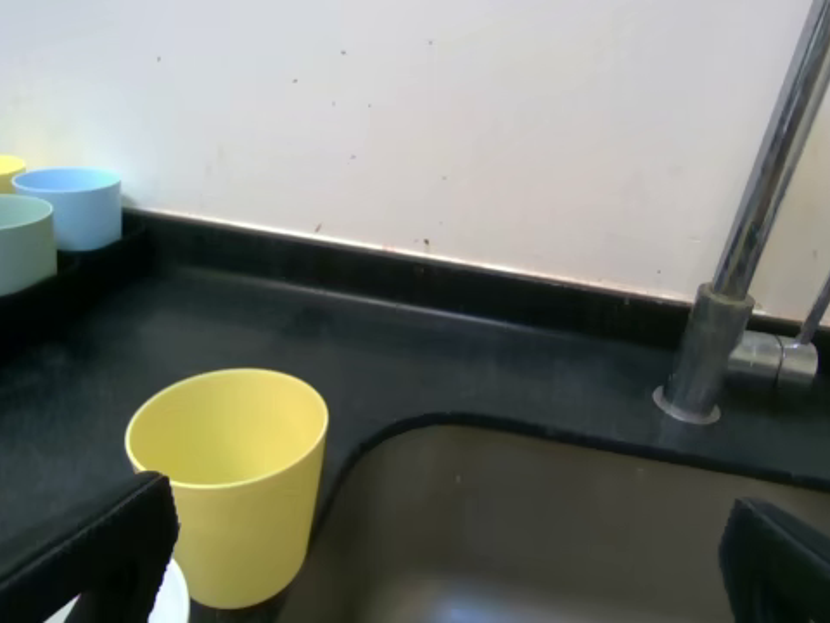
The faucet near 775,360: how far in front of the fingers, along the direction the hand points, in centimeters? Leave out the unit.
25.4

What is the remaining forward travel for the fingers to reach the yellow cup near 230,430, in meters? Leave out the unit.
0.137

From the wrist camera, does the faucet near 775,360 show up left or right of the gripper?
right

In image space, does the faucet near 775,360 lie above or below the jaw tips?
above

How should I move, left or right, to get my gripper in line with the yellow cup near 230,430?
left

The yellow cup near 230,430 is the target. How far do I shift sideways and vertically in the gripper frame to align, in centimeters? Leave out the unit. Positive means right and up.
[-10.5, -9.6]

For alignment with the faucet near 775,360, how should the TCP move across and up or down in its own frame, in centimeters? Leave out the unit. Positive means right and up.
[21.4, -12.9]

